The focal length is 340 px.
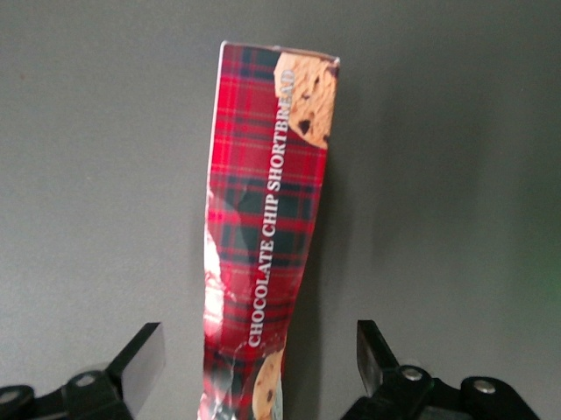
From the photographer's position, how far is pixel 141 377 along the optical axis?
12.5cm

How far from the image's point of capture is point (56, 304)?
0.193 m

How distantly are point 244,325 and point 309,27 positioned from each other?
160 millimetres

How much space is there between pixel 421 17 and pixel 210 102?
0.127 m

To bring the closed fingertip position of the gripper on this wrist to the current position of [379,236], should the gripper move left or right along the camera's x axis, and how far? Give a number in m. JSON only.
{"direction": "right", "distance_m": 0.069}

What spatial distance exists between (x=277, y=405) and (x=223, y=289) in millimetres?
61

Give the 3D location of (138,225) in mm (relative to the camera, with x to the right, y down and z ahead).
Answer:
(-81, 6, 192)

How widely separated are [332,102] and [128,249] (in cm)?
14.3

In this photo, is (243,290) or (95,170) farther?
(95,170)

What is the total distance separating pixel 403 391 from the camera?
9.6cm

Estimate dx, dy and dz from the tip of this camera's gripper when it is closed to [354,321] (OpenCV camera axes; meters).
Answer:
(0.055, 0.012, 0.041)

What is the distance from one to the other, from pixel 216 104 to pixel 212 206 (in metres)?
0.035

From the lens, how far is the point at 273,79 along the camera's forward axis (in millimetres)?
112

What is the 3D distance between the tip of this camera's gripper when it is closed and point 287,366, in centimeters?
5.9

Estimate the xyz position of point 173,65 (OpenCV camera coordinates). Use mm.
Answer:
(-60, -82, 185)

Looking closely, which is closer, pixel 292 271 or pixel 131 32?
pixel 292 271

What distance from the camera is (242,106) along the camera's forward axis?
0.371ft

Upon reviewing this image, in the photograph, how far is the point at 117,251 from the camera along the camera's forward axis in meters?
0.192

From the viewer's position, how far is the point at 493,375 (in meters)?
0.213

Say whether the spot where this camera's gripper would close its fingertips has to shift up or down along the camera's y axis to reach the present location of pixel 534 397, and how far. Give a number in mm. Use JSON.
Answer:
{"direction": "down", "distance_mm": 65}

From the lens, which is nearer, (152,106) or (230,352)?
(230,352)

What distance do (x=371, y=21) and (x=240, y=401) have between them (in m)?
0.199

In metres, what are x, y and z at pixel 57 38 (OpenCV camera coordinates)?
(-0.120, -0.094, 0.180)

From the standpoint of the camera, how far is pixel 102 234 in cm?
19.1

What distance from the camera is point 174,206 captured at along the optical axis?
192 mm
